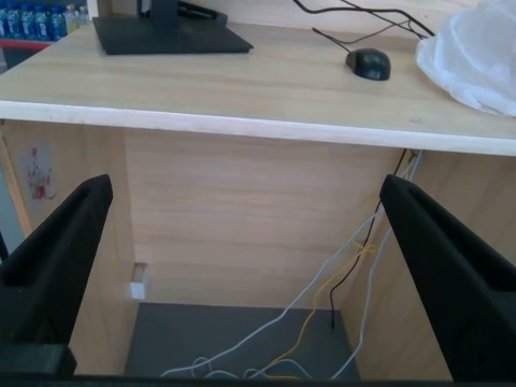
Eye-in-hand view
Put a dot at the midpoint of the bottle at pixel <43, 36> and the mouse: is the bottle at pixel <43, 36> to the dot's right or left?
left
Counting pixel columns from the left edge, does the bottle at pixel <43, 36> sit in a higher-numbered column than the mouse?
no
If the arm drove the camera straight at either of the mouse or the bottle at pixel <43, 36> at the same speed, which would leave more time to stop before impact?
the bottle
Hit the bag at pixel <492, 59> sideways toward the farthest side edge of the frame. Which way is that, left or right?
left
